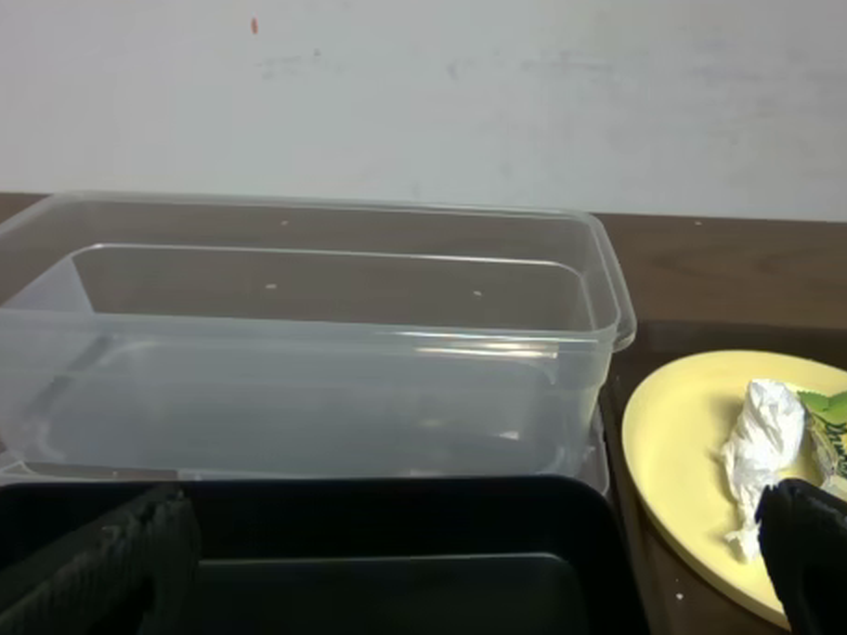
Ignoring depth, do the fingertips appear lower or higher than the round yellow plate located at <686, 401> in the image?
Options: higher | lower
lower
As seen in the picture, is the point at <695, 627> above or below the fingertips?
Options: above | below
below
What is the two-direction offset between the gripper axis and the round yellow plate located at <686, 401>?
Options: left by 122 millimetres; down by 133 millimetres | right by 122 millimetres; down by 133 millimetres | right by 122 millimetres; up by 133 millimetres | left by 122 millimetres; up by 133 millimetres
right by 122 millimetres; down by 133 millimetres
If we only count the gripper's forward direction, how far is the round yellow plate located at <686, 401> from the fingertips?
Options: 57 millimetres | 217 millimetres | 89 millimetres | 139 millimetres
217 millimetres
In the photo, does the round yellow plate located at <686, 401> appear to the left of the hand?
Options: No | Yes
No
